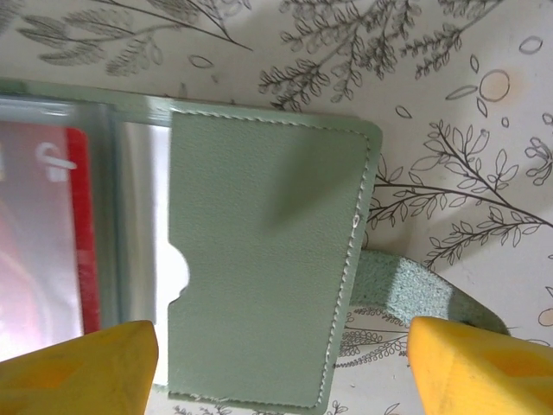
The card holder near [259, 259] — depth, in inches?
approx. 4.1 in
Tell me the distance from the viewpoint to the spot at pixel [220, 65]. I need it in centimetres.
approx. 9.6 cm
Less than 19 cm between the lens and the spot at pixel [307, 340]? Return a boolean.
true
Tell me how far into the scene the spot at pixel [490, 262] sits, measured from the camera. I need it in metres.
approx. 0.118 m
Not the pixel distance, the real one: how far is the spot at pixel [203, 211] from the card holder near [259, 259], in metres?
approx. 0.022 m
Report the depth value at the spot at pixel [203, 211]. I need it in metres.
approx. 0.099 m
